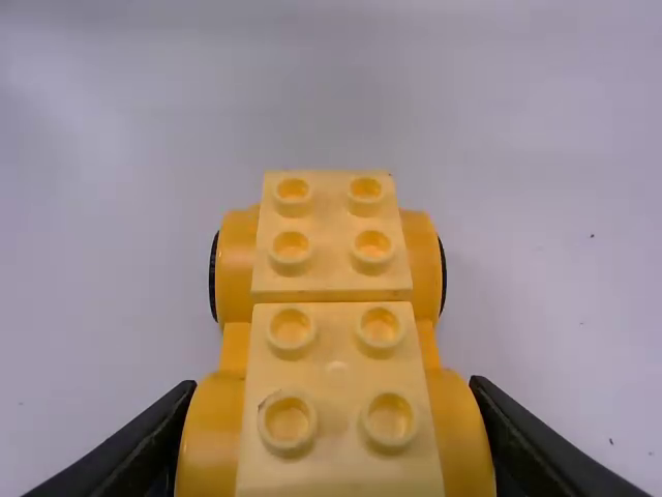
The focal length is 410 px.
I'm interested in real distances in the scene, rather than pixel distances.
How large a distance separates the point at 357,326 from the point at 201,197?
104mm

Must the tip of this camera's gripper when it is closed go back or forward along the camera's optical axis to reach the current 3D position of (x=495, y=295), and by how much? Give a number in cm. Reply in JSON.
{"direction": "forward", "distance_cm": 3.7}

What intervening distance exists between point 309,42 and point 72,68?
0.426ft

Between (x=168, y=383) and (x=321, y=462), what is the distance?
0.065m

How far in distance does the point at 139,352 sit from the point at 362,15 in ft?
0.834

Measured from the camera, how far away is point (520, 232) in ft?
0.494

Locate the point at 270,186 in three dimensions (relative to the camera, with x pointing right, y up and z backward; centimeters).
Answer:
(-1.5, 1.6, -9.6)

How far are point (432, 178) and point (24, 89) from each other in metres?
0.202

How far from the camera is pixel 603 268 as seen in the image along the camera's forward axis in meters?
0.141

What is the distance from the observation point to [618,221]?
15.6 cm

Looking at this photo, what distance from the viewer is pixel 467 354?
119 mm

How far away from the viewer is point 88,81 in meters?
0.206

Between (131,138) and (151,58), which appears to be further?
(151,58)

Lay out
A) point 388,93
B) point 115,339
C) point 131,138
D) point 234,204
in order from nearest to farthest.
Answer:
point 115,339 → point 234,204 → point 131,138 → point 388,93

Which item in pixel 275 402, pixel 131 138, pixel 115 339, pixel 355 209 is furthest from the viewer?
pixel 131 138

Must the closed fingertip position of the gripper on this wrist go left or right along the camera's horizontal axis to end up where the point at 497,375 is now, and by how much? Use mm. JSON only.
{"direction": "right", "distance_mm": 46}

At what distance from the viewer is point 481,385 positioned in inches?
3.38

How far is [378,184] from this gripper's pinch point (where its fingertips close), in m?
0.052

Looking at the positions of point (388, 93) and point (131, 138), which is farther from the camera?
point (388, 93)

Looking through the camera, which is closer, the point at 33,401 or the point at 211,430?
the point at 211,430

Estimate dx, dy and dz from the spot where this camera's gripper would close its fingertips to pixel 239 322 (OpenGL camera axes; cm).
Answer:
(-2.3, 1.8, -0.3)

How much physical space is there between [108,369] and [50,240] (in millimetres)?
58

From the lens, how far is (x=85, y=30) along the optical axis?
240 millimetres

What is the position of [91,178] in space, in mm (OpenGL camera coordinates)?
(-96, 30, -160)

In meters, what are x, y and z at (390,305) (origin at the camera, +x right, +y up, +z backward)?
(0.011, -0.010, -0.078)

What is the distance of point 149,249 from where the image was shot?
0.139 meters

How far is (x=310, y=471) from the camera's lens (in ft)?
0.201
